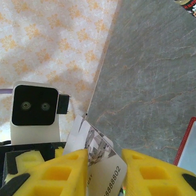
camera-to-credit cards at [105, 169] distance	8.1 centimeters
